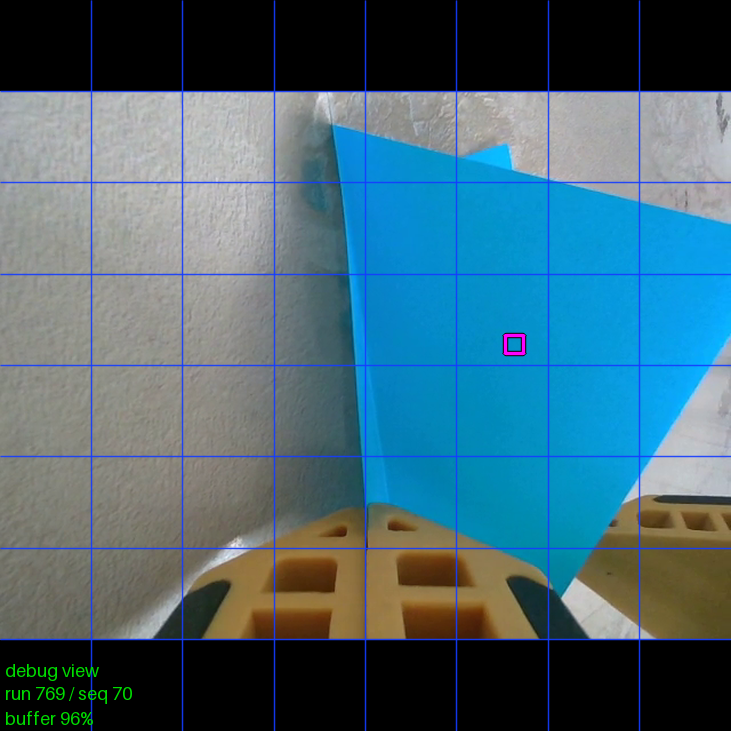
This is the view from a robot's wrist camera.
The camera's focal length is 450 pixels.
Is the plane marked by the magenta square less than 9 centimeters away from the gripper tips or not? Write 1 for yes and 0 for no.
1
